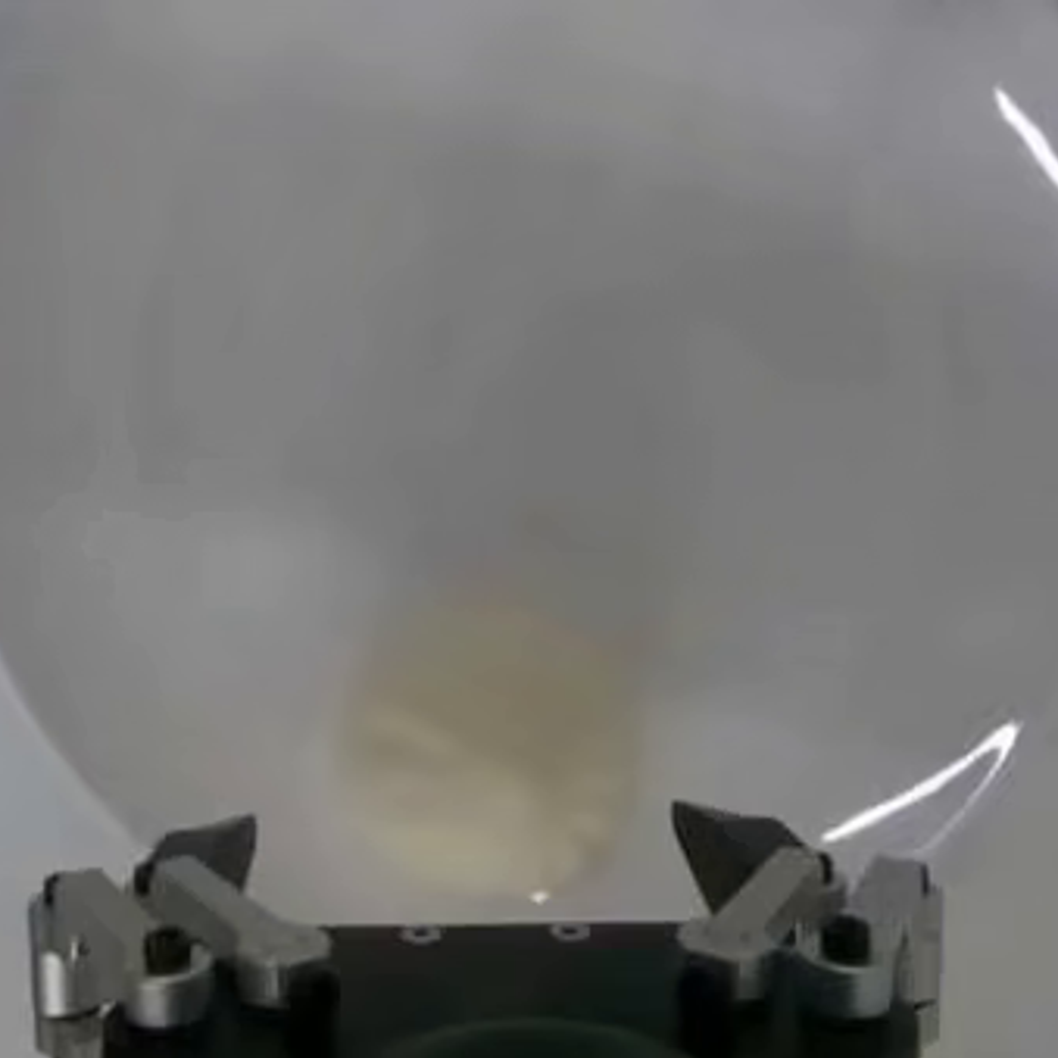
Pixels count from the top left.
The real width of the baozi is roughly 8 cm.
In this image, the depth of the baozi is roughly 28 cm.
